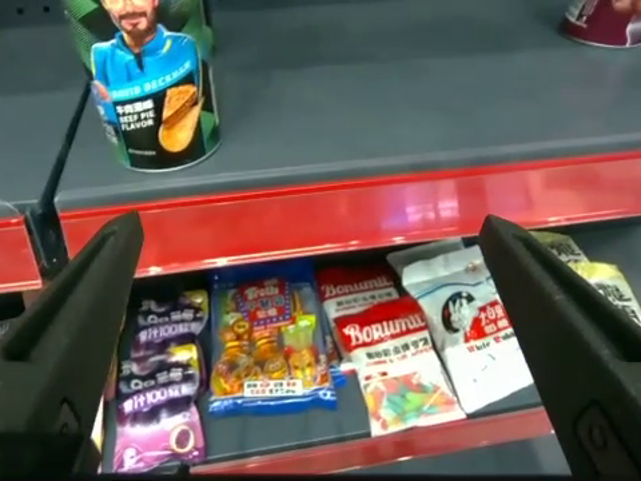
deeper object, the spot at [415, 381] vs the spot at [247, 140]: The spot at [415, 381]
foreground pick, the spot at [60, 131] vs the spot at [40, 249]: The spot at [40, 249]
measured depth of the spot at [126, 134]: 0.223 m
est. distance the spot at [415, 381] to the spot at [60, 131]: 0.495 m
depth at the spot at [176, 194]: 0.225 m
Euclidean distance the spot at [176, 194] to the spot at [78, 235]: 0.056 m
camera depth of the spot at [78, 235]: 0.218 m
straight-line distance the spot at [247, 140] to the spot at [126, 134]: 0.071 m
